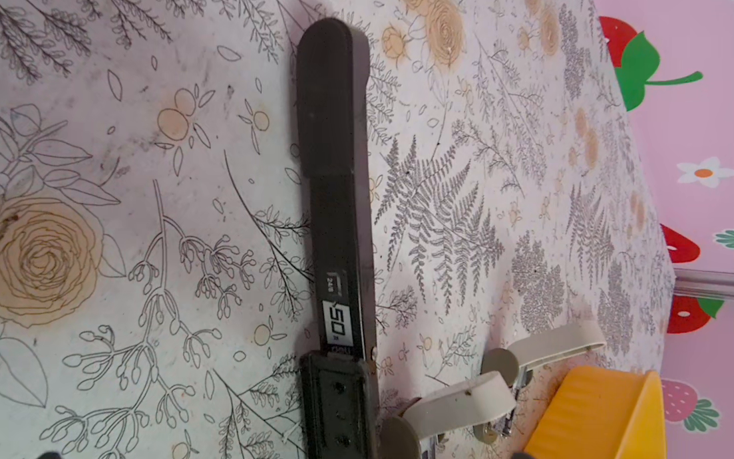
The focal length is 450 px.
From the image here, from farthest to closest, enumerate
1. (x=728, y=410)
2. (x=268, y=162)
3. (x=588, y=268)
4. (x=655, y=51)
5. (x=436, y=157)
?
(x=728, y=410), (x=655, y=51), (x=588, y=268), (x=436, y=157), (x=268, y=162)

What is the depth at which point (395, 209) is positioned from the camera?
270 millimetres

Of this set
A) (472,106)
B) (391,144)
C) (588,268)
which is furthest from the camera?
(588,268)

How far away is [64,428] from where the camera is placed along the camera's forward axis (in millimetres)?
137

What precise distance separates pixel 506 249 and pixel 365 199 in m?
0.210

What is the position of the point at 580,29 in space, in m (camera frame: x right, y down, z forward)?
(0.207, -0.188, 0.489)

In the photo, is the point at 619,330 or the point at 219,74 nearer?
the point at 219,74

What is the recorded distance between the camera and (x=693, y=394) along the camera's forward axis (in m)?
0.840

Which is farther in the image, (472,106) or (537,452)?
(537,452)

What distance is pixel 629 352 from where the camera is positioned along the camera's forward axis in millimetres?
668

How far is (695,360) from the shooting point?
864 millimetres

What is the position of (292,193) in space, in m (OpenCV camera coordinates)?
(-0.037, -0.016, 0.208)

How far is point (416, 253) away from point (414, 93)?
9.2cm

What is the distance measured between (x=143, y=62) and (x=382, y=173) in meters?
0.143

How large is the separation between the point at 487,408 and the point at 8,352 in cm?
20.0

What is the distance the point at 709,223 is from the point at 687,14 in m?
0.377

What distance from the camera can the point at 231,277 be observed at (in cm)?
18.5

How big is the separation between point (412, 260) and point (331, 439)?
11.3 centimetres

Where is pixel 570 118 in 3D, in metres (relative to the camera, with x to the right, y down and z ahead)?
(0.192, -0.102, 0.475)

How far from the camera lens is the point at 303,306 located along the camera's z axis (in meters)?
0.217

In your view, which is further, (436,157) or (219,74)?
(436,157)

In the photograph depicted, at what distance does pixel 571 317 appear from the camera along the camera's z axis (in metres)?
0.500

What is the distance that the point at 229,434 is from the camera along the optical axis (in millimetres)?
188
